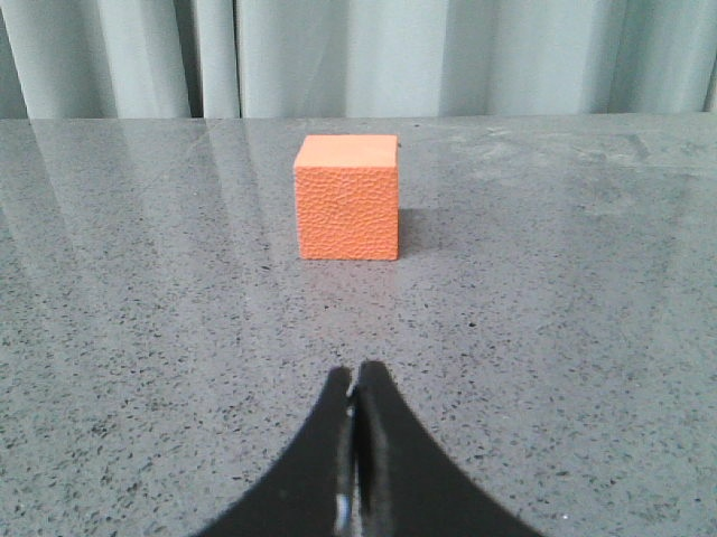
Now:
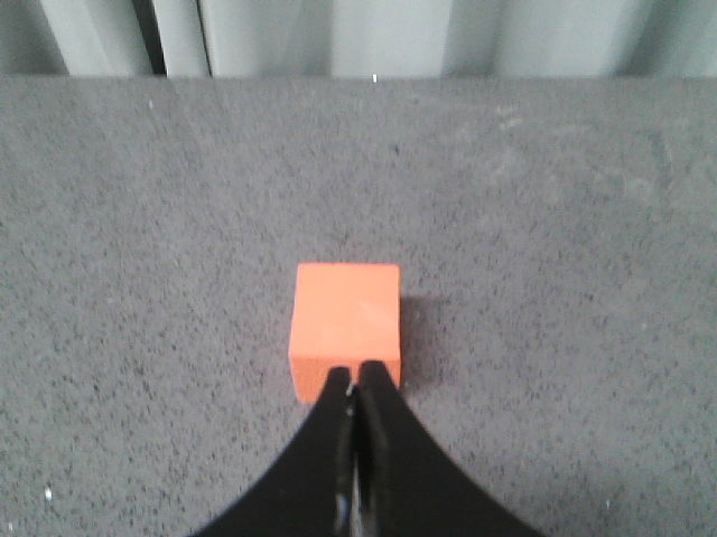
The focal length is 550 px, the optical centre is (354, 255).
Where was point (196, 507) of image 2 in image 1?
[192, 313]
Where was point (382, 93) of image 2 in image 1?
[387, 122]
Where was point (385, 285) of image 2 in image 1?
[386, 141]
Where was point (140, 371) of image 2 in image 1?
[151, 244]
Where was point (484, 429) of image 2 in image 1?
[484, 271]
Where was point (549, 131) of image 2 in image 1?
[535, 136]
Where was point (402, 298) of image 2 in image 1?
[403, 209]
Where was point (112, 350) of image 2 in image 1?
[127, 235]
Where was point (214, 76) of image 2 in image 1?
[244, 118]
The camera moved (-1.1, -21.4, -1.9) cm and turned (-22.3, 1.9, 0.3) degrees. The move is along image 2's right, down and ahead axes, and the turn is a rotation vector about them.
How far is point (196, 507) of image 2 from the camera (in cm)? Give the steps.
Same point in image 1: (192, 313)
Lens distortion: small
Corrected for the turn = (192, 313) rotated by (22.3, -1.9, -0.3) degrees = (165, 95)
Disparity in y = 95 - 507 = -412 px
Pixels from centre = 95 - 255 = -160 px
Depth = (focal length * move down - pixels from centre * move ahead) / disparity = (550 * (-21.4) - (-160) * (-1.9)) / (-412) = (-11770 - 304) / (-412) = -12074 / (-412) = 29.3 cm
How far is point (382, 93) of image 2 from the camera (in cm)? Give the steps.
Same point in image 1: (387, 122)
Lens distortion: small
Corrected for the turn = (387, 122) rotated by (22.3, -1.9, -0.3) degrees = (372, -143)
Disparity in y = -143 - 93 = -236 px
Pixels from centre = -143 - 255 = -398 px
Depth = (focal length * move down - pixels from centre * move ahead) / disparity = (550 * (-21.4) - (-398) * (-1.9)) / (-236) = (-11770 - 756.2) / (-236) = -12526.2 / (-236) = 53.1 cm
